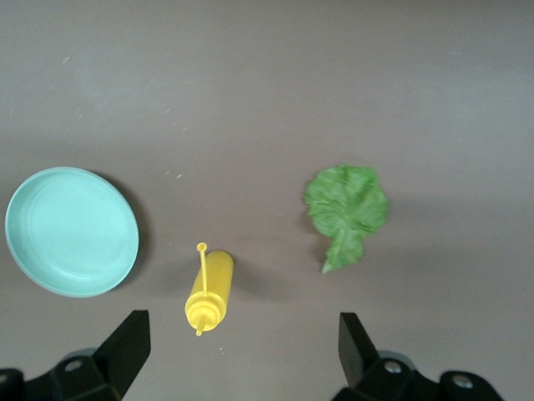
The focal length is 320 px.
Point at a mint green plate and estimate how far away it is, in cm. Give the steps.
Pixel: (73, 233)
Edge pixels: (23, 183), (121, 281)
Size in pixels = sqrt((121 - 23)**2 + (281 - 183)**2) = 139 px
True size ~ 20.0 cm
Distance from the camera = focal length * true size / size in pixels = 320 * 20.0 / 139 = 46.0 cm
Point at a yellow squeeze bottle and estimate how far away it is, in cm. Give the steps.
Pixel: (206, 304)
Edge pixels: (193, 287), (229, 294)
Size in pixels = sqrt((229 - 193)**2 + (294 - 287)**2) = 37 px
True size ~ 4.4 cm
Distance from the camera = focal length * true size / size in pixels = 320 * 4.4 / 37 = 38.1 cm
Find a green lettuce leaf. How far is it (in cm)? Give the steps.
Pixel: (345, 200)
Edge pixels: (337, 166), (360, 256)
Size in pixels = sqrt((360 - 337)**2 + (256 - 166)**2) = 93 px
True size ~ 14.2 cm
Distance from the camera = focal length * true size / size in pixels = 320 * 14.2 / 93 = 48.9 cm
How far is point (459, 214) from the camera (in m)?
0.486
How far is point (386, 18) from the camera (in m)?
0.433
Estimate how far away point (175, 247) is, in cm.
50.6
